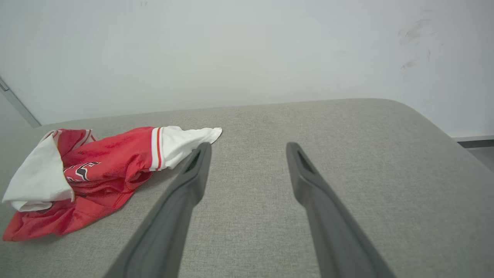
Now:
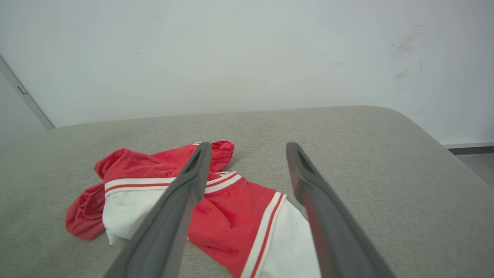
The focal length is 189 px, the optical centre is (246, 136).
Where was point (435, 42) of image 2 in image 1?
[445, 29]
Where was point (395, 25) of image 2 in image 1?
[402, 10]
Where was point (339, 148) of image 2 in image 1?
[346, 147]
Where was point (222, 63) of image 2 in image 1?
[216, 54]
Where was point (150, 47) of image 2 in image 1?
[136, 37]
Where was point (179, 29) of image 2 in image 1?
[168, 15]
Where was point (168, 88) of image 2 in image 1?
[158, 81]
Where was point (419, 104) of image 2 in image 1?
[425, 96]
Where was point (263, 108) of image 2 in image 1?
[261, 101]
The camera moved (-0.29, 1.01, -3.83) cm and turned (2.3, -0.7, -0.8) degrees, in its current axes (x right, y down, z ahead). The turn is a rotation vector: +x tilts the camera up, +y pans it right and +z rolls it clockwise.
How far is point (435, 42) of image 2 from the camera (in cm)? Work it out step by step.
Same point in image 1: (445, 29)
Lens distortion: too large to triangulate
Depth by eye ≈ 52.8 cm
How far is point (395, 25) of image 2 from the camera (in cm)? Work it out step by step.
Same point in image 1: (402, 10)
Lens distortion: too large to triangulate
Depth by eye ≈ 51.6 cm
